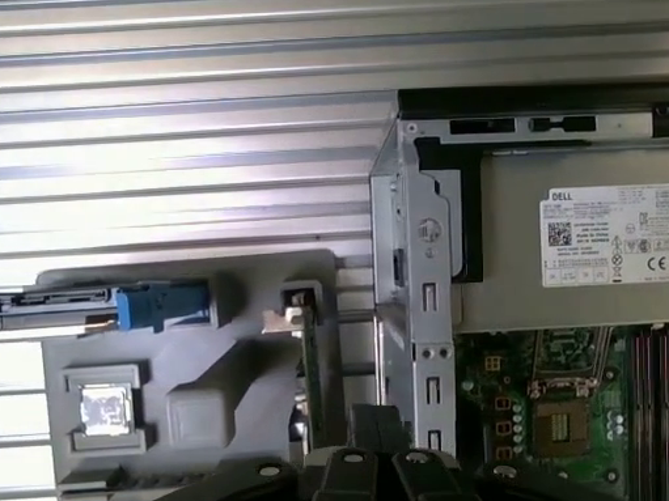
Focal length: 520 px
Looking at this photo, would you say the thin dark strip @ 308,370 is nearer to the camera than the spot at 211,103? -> Yes.
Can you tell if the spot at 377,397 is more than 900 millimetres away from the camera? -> No.
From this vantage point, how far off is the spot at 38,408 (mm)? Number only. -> 376
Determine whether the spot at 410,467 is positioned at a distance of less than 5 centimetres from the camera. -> No.
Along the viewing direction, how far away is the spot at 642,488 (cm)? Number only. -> 36.1
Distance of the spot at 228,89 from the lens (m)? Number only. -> 0.380
